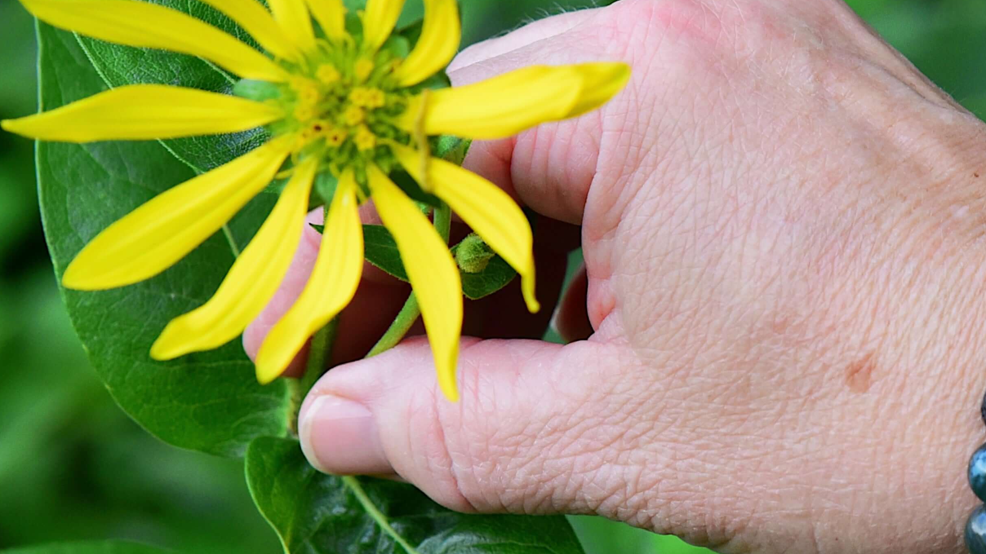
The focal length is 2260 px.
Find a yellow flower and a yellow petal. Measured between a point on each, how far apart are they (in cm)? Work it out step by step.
Yellow flower: pixel (307, 108), depth: about 30.7 cm
Yellow petal: pixel (144, 115), depth: about 29.9 cm
Gap in the image plane: about 2.0 cm
Depth gap = 30.7 - 29.9 = 0.8 cm
Straight-line distance = sqrt(gap in the image plane^2 + depth gap^2) = sqrt(2.0^2 + 0.8^2) = 2.2 cm
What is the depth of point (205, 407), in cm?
33.3
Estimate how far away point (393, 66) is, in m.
0.307
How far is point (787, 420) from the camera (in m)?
0.312
